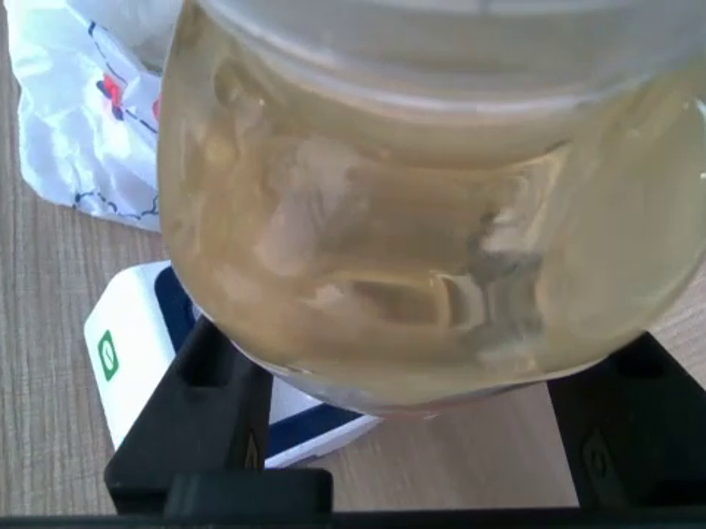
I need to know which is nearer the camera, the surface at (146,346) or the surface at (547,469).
The surface at (146,346).
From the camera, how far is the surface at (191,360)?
8.3 centimeters.
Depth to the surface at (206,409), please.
7.4 centimeters.
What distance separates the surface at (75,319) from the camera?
21.6 centimeters.
